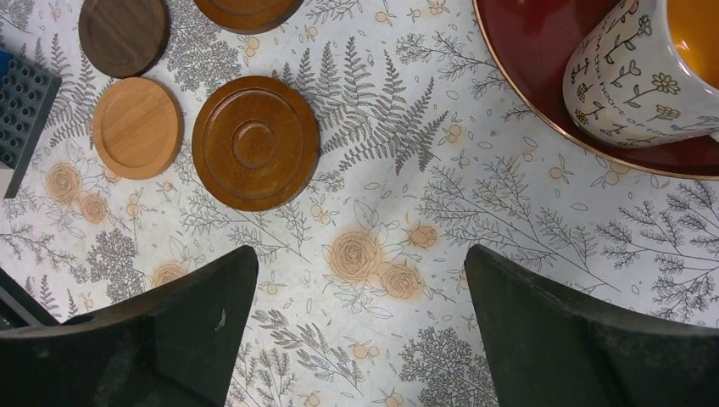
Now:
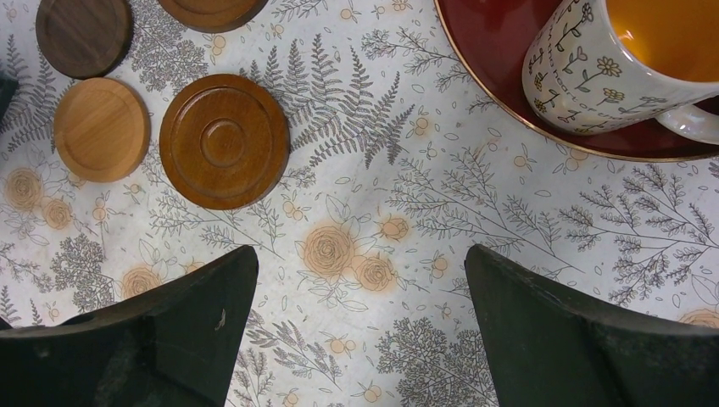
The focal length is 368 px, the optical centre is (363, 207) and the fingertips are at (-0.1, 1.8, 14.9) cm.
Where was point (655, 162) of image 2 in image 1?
[705, 180]
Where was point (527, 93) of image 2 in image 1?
[568, 103]
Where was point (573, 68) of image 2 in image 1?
[623, 82]
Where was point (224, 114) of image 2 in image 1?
[255, 116]
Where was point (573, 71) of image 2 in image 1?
[623, 85]
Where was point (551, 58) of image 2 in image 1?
[598, 70]
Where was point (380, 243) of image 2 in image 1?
[407, 251]
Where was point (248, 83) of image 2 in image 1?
[280, 85]
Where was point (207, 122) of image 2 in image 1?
[238, 123]
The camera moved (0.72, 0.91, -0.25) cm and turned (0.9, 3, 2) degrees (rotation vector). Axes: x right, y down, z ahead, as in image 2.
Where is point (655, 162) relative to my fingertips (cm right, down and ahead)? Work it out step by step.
In image 1: (705, 180)
Lens distortion: small
Corrected for the turn = (705, 180) rotated by (-0.9, -3, -2) degrees = (669, 176)
Parallax in x = 669 − 655 = 14 px
Pixels from centre = 669 − 363 = 306 px
Depth = (focal length × move right − pixels from centre × move ahead) / parallax = (368 × 0.72 − 306 × (-0.25)) / 14 = (264.96 − (-76.5)) / 14 = 341.46 / 14 = 24.4 cm
Right of the camera ≈ 19.7 cm
Down from the camera ≈ -3.0 cm
From the fingertips = (right, down, depth) − fingertips = (19.7, -3.0, 24.4) − (-0.1, 1.8, 14.9) = (19.8, -4.8, 9.5) cm
Between the fingers? no
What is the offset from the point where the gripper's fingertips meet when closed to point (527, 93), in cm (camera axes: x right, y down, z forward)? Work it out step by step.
In image 1: (568, 103)
Lens distortion: small
Corrected for the turn = (568, 103) rotated by (-0.9, -3, -2) degrees = (539, 105)
Parallax in x = 539 − 527 = 12 px
Pixels from centre = 539 − 363 = 176 px
Depth = (focal length × move right − pixels from centre × move ahead) / parallax = (368 × 0.72 − 176 × (-0.25)) / 12 = (264.96 − (-44)) / 12 = 308.96 / 12 = 25.7 cm
Right of the camera ≈ 11.7 cm
Down from the camera ≈ -8.1 cm
From the fingertips = (right, down, depth) − fingertips = (11.7, -8.1, 25.7) − (-0.1, 1.8, 14.9) = (11.8, -9.9, 10.8) cm
Between the fingers? no
